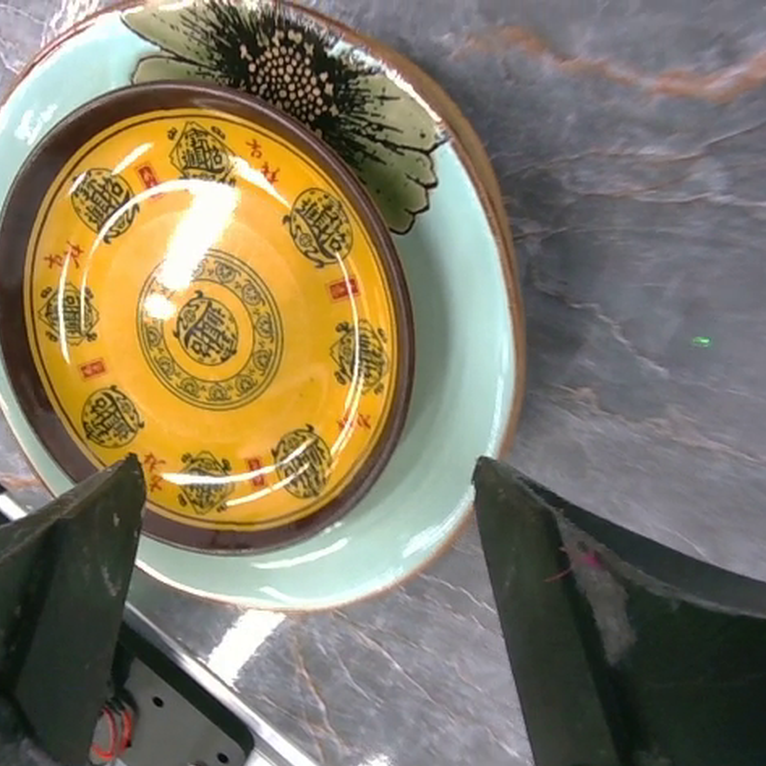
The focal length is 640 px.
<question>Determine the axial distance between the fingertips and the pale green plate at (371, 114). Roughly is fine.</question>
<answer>0.08 m</answer>
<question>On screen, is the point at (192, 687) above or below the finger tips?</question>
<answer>Below</answer>
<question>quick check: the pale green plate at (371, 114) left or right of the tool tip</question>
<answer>Right</answer>
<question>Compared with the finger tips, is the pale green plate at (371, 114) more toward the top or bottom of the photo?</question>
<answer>Top</answer>
